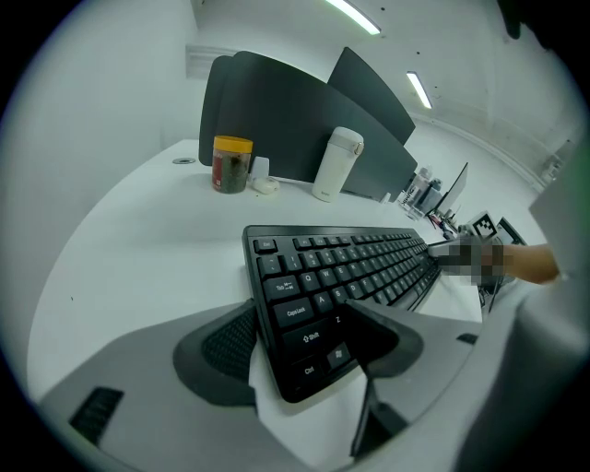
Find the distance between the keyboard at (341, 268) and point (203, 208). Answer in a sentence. The real-world distance between the keyboard at (341, 268) and point (203, 208) is approximately 20.2 cm.
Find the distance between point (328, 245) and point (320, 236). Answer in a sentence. The real-world distance between point (328, 245) and point (320, 236) is approximately 1.2 cm.
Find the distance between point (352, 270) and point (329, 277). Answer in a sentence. The real-world distance between point (352, 270) and point (329, 277) is approximately 2.7 cm.
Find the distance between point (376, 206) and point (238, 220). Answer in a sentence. The real-world distance between point (376, 206) and point (238, 220) is approximately 51.7 cm.
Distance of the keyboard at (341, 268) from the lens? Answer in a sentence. Seen from the camera, the keyboard at (341, 268) lies at a depth of 12.4 cm.
